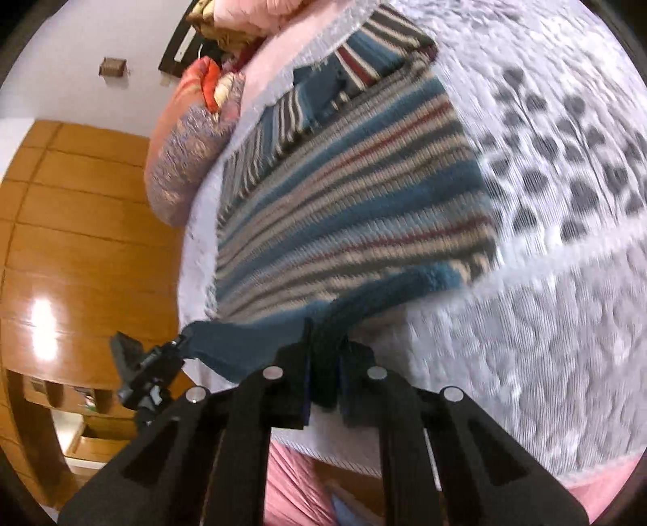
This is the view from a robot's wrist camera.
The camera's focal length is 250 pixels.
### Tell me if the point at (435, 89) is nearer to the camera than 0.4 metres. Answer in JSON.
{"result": true}

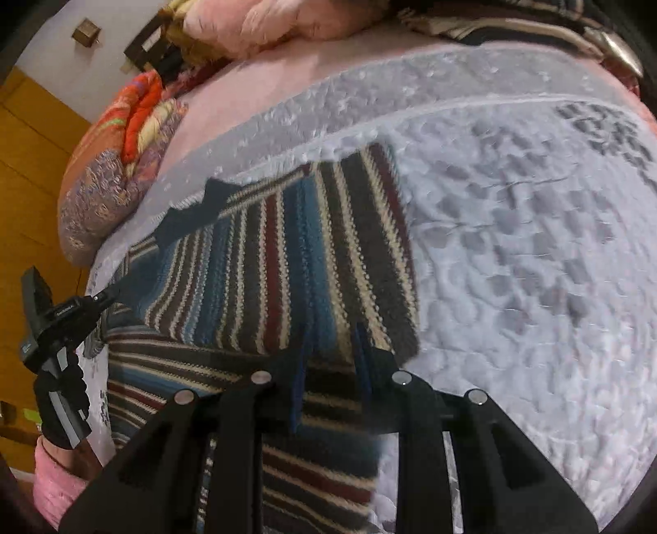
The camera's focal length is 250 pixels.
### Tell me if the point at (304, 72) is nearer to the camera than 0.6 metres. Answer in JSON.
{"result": true}

